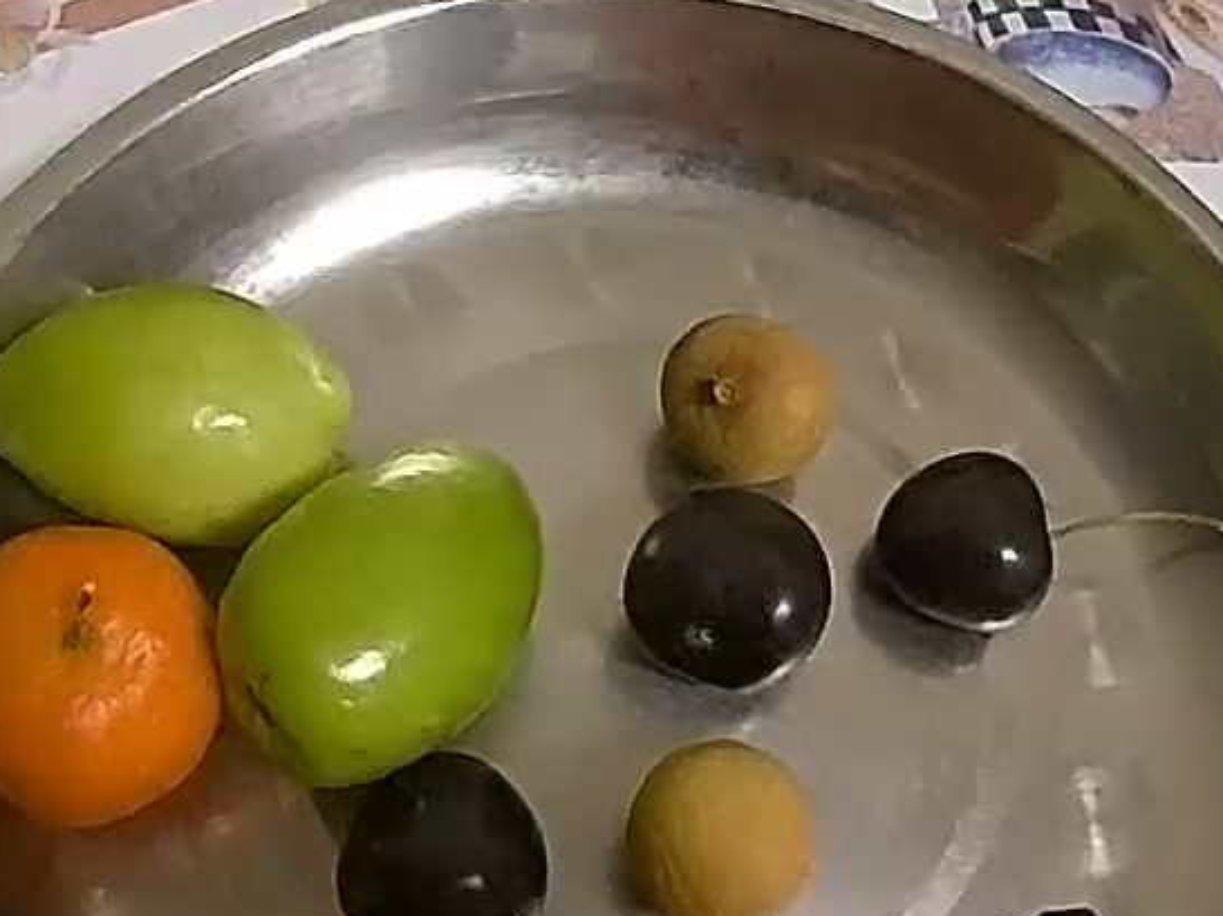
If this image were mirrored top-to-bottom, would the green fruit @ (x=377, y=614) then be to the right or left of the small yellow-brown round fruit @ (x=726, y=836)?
left
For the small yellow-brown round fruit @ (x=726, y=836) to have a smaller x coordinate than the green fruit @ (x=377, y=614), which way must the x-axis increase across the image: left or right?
left
